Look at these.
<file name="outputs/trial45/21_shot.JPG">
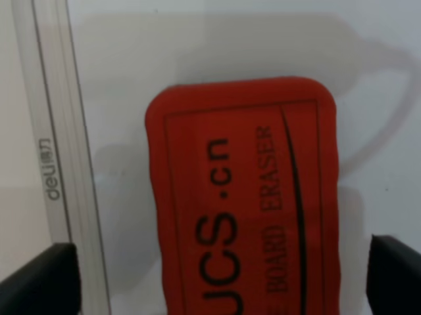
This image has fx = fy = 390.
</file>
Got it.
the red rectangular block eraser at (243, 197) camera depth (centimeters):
11.9
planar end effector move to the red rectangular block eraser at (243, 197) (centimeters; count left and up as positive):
-0.6, 1.8
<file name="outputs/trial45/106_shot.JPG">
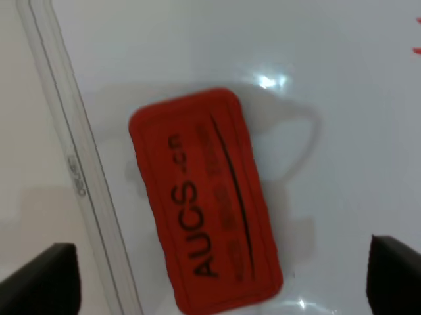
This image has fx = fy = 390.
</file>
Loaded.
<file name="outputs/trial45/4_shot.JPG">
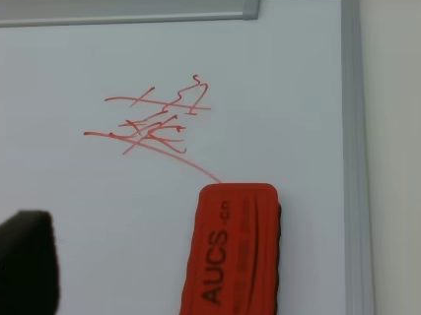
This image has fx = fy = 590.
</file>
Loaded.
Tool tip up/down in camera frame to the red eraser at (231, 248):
down
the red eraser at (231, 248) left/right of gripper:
left
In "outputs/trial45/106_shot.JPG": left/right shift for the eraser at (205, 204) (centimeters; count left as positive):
0.7
